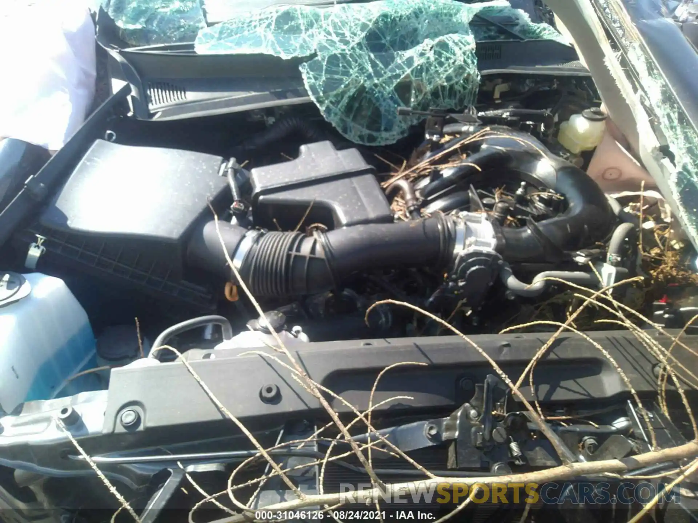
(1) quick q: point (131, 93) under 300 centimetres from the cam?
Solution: yes
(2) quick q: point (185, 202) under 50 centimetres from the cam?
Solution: no
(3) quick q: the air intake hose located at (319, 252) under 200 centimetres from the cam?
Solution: yes
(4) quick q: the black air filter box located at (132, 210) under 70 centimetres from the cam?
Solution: no
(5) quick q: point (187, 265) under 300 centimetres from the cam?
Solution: yes
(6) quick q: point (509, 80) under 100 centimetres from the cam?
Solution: no
